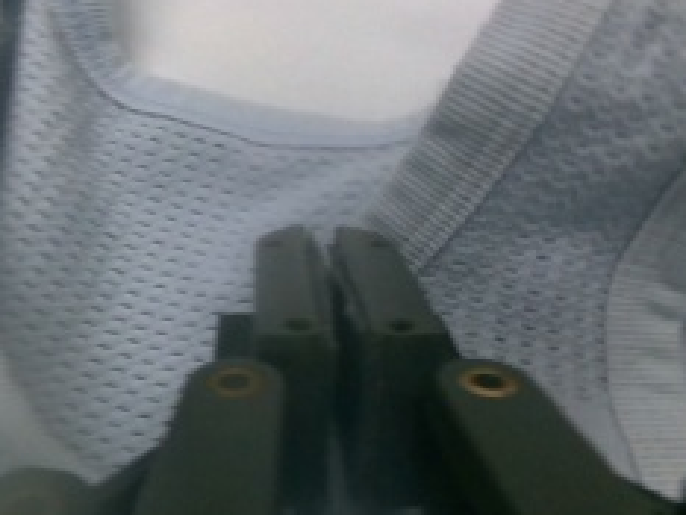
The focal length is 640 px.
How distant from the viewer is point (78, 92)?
0.359 ft

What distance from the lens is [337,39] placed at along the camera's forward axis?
143 mm

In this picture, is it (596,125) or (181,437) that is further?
(596,125)

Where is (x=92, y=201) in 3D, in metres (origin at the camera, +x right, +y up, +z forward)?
(-0.042, 0.009, 0.102)

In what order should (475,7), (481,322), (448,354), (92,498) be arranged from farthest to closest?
1. (475,7)
2. (481,322)
3. (448,354)
4. (92,498)

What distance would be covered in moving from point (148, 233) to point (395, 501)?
0.185 feet

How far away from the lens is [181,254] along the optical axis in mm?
101

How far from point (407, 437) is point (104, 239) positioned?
0.057 m

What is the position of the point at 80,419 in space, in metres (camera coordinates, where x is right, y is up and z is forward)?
(-0.037, -0.023, 0.086)

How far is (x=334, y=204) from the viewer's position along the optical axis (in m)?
0.107

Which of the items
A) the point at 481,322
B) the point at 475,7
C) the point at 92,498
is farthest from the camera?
the point at 475,7

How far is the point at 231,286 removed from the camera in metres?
0.098

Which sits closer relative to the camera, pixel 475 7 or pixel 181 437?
pixel 181 437

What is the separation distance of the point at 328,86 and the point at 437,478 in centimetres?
9.0

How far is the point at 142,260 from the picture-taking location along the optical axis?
3.92 inches

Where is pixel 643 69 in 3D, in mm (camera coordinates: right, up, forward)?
(38, 24, 86)

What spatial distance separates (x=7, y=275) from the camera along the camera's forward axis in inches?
3.52

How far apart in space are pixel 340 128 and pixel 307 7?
0.049 m

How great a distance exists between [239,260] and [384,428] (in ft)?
0.125

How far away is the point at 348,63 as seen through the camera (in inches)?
5.52

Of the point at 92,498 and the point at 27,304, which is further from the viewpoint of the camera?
the point at 27,304

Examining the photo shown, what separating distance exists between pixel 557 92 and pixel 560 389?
41mm

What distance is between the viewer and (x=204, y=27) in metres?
0.143
